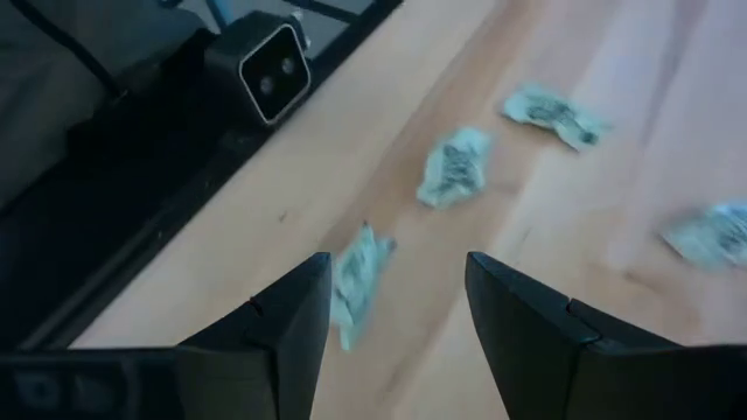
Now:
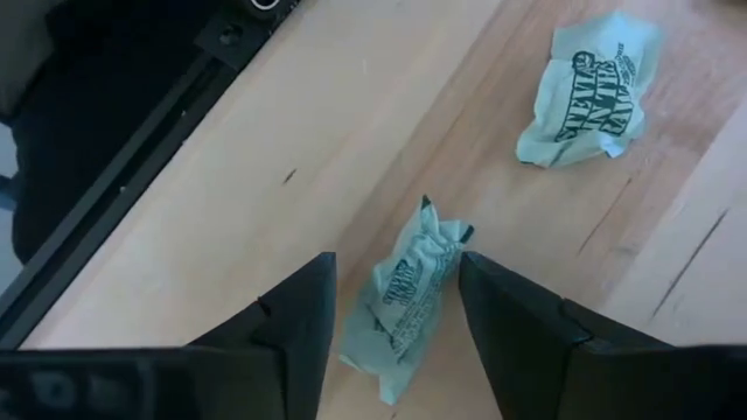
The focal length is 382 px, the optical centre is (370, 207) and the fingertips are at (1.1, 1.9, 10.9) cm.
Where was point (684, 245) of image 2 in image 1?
[512, 243]
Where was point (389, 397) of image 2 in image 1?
[346, 344]
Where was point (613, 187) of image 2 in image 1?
[473, 215]
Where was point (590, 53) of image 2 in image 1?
[453, 147]
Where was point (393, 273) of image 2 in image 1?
[348, 264]
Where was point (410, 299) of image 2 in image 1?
[359, 278]
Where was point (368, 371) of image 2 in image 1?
[334, 323]
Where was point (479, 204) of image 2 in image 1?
[398, 227]
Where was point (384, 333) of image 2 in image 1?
[343, 298]
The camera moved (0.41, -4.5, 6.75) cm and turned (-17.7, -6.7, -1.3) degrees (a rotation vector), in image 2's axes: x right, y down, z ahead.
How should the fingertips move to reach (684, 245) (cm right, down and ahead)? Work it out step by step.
Match in image 1: (512, 243)
Lens distortion: small
Corrected for the turn = (512, 243) rotated by (17.7, 6.7, 1.3) degrees = (569, 126)
Disparity in y = 126 − 245 = -119 px
Pixels from centre = 126 − 207 = -81 px
Depth = (focal length × move down − pixels from centre × move ahead) ÷ disparity = (382 × (-4.5) − (-81) × 6.75) ÷ (-119) = (-1719 − (-546.75)) ÷ (-119) = -1172.25 ÷ (-119) = 9.9 cm
Right of the camera = (x − centre x) × depth ÷ focal length = (684 − 370) × 9.9 ÷ 382 = 8.1 cm
Down from the camera = (y − centre y) × depth ÷ focal length = (245 − 207) × 9.9 ÷ 382 = 1.0 cm
From the fingertips = (right, down, depth) − fingertips = (8.1, 1.0, 9.9) − (1.1, 1.9, 10.9) = (7.0, -0.9, -1.0) cm
Between the fingers? no
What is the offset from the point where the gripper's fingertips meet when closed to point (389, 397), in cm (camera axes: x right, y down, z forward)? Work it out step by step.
Match in image 1: (346, 344)
Lens distortion: small
Corrected for the turn = (346, 344) rotated by (17.7, 6.7, 1.3) degrees = (390, 220)
Disparity in y = 220 − 397 = -177 px
Pixels from centre = 220 − 207 = 13 px
Depth = (focal length × move down − pixels from centre × move ahead) ÷ disparity = (382 × (-4.5) − 13 × 6.75) ÷ (-177) = (-1719 − 87.75) ÷ (-177) = -1806.75 ÷ (-177) = 10.2 cm
Right of the camera = (x − centre x) × depth ÷ focal length = (389 − 370) × 10.2 ÷ 382 = 0.5 cm
Down from the camera = (y − centre y) × depth ÷ focal length = (397 − 207) × 10.2 ÷ 382 = 5.1 cm
From the fingertips = (right, down, depth) − fingertips = (0.5, 5.1, 10.2) − (1.1, 1.9, 10.9) = (-0.6, 3.2, -0.7) cm
Between the fingers? no
